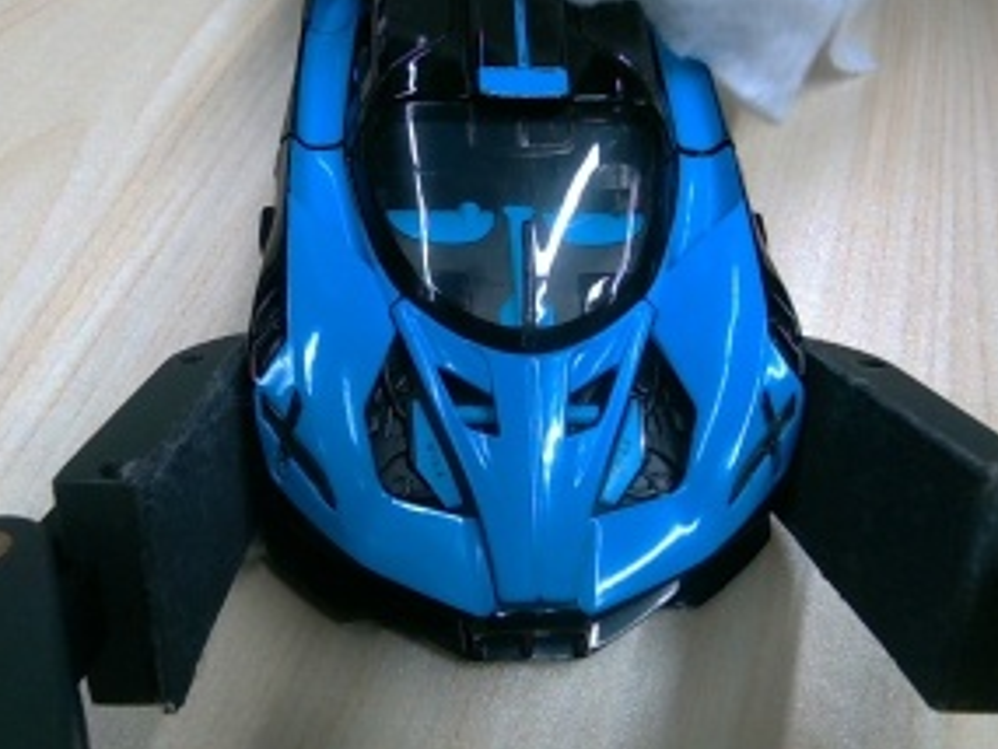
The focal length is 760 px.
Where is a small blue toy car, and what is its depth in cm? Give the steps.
Location: (527, 358)
Opposite edges: (262, 282), (800, 353)
Span in the image = √((800 - 262)² + (353 - 282)²) = 543 px
Actual span ≈ 5.9 cm
Distance from the camera = focal length × actual span / span in the image = 760 × 5.9 / 543 = 8.3 cm
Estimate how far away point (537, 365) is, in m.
0.08
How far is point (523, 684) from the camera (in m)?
0.09
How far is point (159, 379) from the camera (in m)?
0.08
